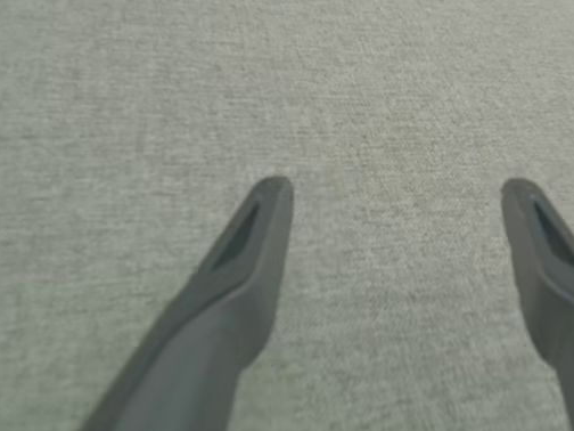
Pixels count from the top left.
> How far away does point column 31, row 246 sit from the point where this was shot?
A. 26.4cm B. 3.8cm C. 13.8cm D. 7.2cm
C. 13.8cm
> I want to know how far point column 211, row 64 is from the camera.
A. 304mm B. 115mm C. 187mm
C. 187mm
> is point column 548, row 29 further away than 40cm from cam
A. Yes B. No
B. No
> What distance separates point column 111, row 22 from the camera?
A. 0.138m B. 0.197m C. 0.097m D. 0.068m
B. 0.197m
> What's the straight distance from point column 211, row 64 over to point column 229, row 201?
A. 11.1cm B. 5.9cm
B. 5.9cm
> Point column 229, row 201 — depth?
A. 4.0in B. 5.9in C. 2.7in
B. 5.9in
